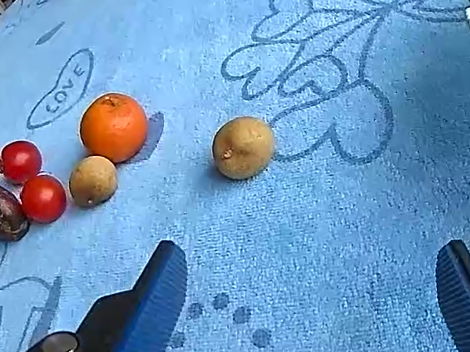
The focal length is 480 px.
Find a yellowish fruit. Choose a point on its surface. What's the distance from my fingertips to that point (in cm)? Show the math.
Where the fingertips would meet: at (310, 260), depth ≈ 12.9 cm
Yellowish fruit: at (244, 143), depth ≈ 20.4 cm
Forward = object depth - fingertip depth = 20.4 - 12.9 = 7.5 cm
Right of the fingertips ≈ -2.8 cm
Down from the fingertips ≈ -3.0 cm
Distance = √(forward² + right² + down²) = √(7.5² + (-2.8)² + (-3.0)²) = 8.5 cm
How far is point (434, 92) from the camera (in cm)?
21.1
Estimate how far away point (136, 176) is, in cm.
24.3
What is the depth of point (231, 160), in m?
0.205
